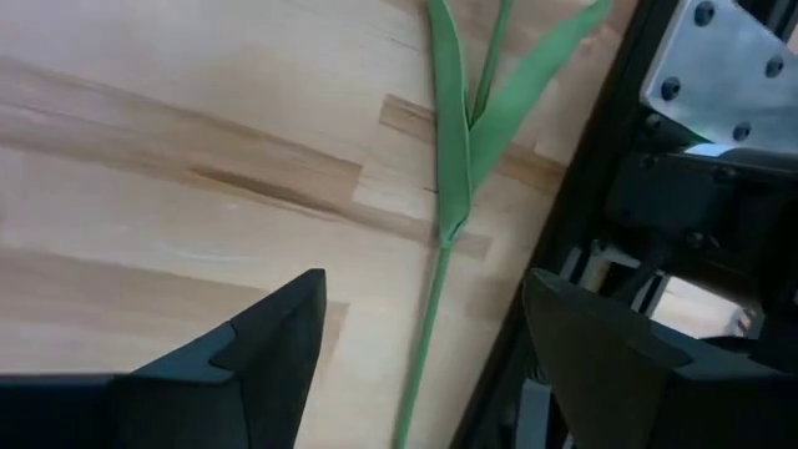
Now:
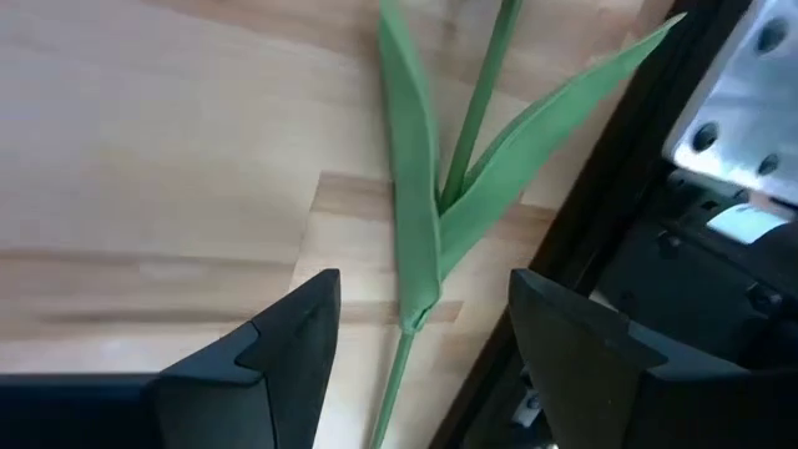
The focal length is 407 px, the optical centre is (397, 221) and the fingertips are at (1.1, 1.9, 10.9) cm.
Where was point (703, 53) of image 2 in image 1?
[657, 24]
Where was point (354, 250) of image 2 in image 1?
[406, 163]
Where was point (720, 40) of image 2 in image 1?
[668, 15]
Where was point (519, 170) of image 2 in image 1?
[524, 94]
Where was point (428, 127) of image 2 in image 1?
[460, 54]
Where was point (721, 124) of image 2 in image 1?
[680, 79]
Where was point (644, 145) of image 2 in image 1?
[626, 99]
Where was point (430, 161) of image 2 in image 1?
[463, 85]
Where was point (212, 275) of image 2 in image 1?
[304, 161]
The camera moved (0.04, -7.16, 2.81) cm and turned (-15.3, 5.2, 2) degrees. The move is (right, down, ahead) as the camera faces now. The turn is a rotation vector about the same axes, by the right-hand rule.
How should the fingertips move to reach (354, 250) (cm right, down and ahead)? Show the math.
Same point in image 1: (406, 163)
Lens distortion: small
Corrected for the turn = (406, 163) rotated by (15.3, -5.2, -2) degrees = (364, 45)
Parallax in y = 45 − 250 = -205 px
Pixels from centre = 45 − 221 = -176 px
Depth = (focal length × move down − pixels from centre × move ahead) ÷ parallax = (407 × (-7.16) − (-176) × 2.81) ÷ (-205) = (-2914.12 − (-494.56)) ÷ (-205) = -2419.56 ÷ (-205) = 11.8 cm
Right of the camera = (x − centre x) × depth ÷ focal length = (354 − 397) × 11.8 ÷ 407 = -1.2 cm
Down from the camera = (y − centre y) × depth ÷ focal length = (250 − 221) × 11.8 ÷ 407 = 0.8 cm
From the fingertips = (right, down, depth) − fingertips = (-1.2, 0.8, 11.8) − (1.1, 1.9, 10.9) = (-2.3, -1.1, 0.9) cm
Is that point where the fingertips would close? maybe
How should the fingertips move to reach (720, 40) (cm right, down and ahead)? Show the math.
Same point in image 1: (668, 15)
Lens distortion: small
Corrected for the turn = (668, 15) rotated by (15.3, -5.2, -2) degrees = (654, -139)
Parallax in y = -139 − 40 = -179 px
Pixels from centre = -139 − 221 = -360 px
Depth = (focal length × move down − pixels from centre × move ahead) ÷ parallax = (407 × (-7.16) − (-360) × 2.81) ÷ (-179) = (-2914.12 − (-1011.6)) ÷ (-179) = -1902.52 ÷ (-179) = 10.6 cm
Right of the camera = (x − centre x) × depth ÷ focal length = (720 − 397) × 10.6 ÷ 407 = 8.4 cm
Down from the camera = (y − centre y) × depth ÷ focal length = (40 − 221) × 10.6 ÷ 407 = -4.7 cm
From the fingertips = (right, down, depth) − fingertips = (8.4, -4.7, 10.6) − (1.1, 1.9, 10.9) = (7.3, -6.6, -0.3) cm
Is that point where the fingertips would close? no
